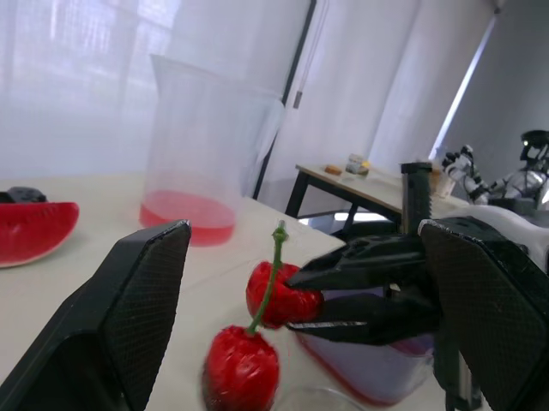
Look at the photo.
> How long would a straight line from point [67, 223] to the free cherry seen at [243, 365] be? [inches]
approx 14.9 in
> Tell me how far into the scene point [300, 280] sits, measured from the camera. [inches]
Somewhere near 4.8 in.
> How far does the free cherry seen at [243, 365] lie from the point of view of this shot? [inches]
I'd estimate 3.9 in.
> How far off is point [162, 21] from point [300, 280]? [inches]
35.8 in
